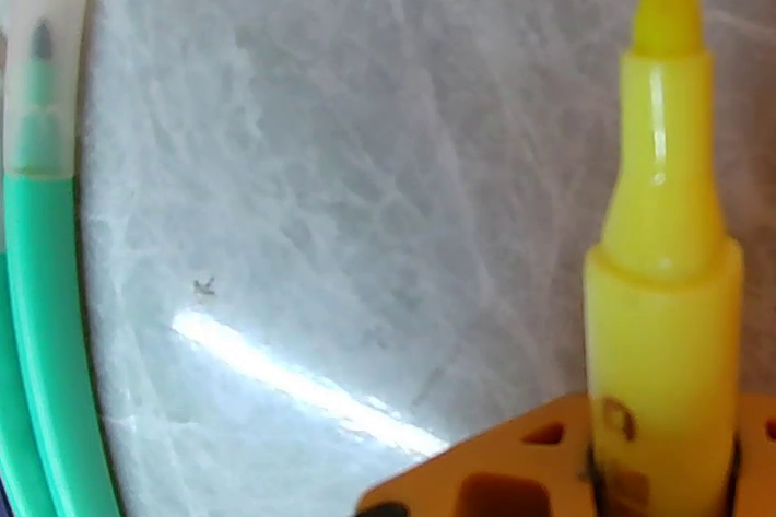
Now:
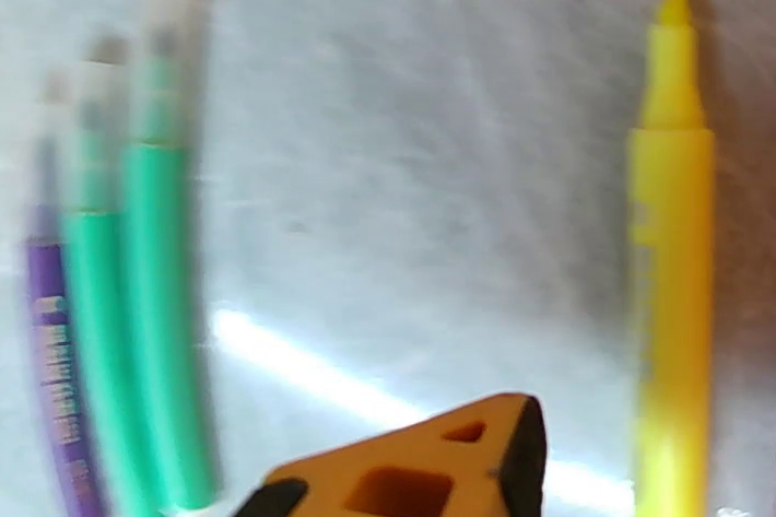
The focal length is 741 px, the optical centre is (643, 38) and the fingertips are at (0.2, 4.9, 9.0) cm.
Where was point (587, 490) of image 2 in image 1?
out of view
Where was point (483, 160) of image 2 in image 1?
[441, 210]
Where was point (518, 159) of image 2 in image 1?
[489, 210]
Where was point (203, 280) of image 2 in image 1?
[102, 345]
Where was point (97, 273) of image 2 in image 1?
out of view
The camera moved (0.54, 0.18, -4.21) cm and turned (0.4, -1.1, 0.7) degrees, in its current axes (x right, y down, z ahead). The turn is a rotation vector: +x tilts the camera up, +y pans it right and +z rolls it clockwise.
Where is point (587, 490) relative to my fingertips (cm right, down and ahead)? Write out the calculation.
Same point in image 1: out of view, so can't triangulate
Depth by eye ≈ 13.7 cm
Right of the camera ≈ -1.2 cm
Down from the camera ≈ 9.8 cm
From the fingertips = (right, down, depth) − fingertips = (-1.2, 9.8, 13.7) − (0.2, 4.9, 9.0) = (-1.4, 4.9, 4.7) cm
Between the fingers? no
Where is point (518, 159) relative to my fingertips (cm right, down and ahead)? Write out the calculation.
Same point in image 1: (489, 210)
Lens distortion: small
With the camera's turn undone = (489, 210) rotated by (-0.4, 1.1, -0.7) degrees = (506, 217)
Parallax in y = 217 − 159 = 58 px
Pixels from centre = 217 − 38 = 179 px
Depth = (focal length × move down − pixels from centre × move ahead) ÷ parallax = (741 × 0.18 − 179 × (-4.21)) ÷ 58 = (133.38 − (-753.59)) ÷ 58 = 886.97 ÷ 58 = 15.3 cm
Right of the camera = (x − centre x) × depth ÷ focal length = (518 − 643) × 15.3 ÷ 741 = -2.6 cm
Down from the camera = (y − centre y) × depth ÷ focal length = (159 − 38) × 15.3 ÷ 741 = 2.5 cm
From the fingertips = (right, down, depth) − fingertips = (-2.6, 2.5, 15.3) − (0.2, 4.9, 9.0) = (-2.8, -2.4, 6.3) cm
Between the fingers? no
